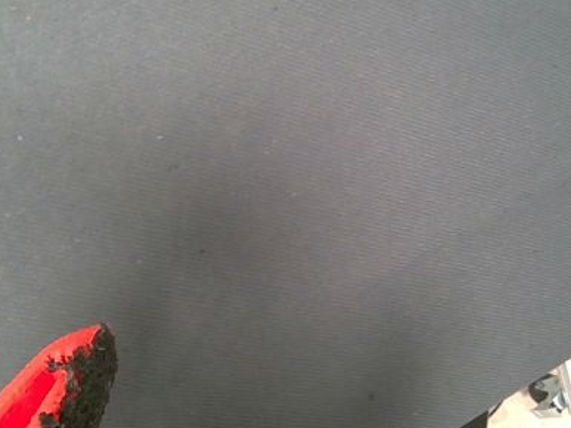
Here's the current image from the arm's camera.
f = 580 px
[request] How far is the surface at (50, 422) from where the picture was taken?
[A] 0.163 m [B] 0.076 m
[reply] B
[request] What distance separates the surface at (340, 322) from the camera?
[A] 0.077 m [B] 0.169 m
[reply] B
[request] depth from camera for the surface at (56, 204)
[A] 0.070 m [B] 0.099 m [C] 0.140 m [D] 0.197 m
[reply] C
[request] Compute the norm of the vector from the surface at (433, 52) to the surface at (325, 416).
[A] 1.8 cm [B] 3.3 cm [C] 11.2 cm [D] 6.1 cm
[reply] C
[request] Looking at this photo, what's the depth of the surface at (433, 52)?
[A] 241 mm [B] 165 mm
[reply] B
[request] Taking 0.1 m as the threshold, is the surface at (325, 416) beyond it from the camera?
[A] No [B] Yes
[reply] B
